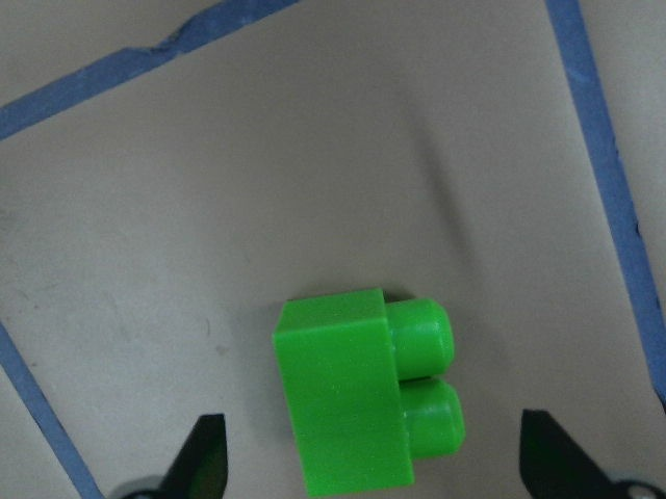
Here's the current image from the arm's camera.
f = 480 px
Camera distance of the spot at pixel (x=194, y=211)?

Estimated at 177mm.

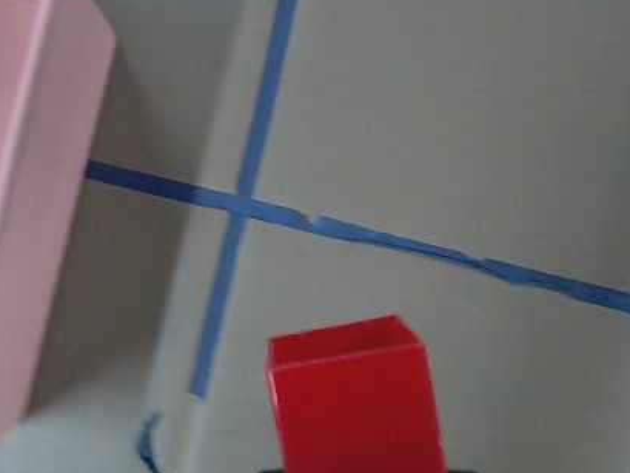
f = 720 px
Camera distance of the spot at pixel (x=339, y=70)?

Estimated at 378mm.

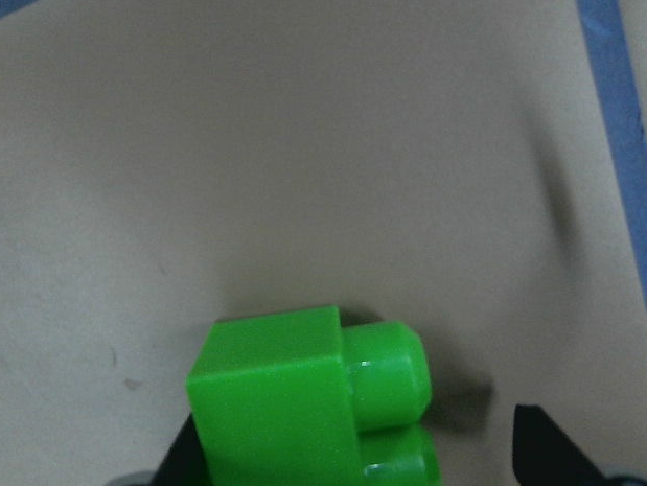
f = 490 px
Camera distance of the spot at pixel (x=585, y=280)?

Estimated at 139mm.

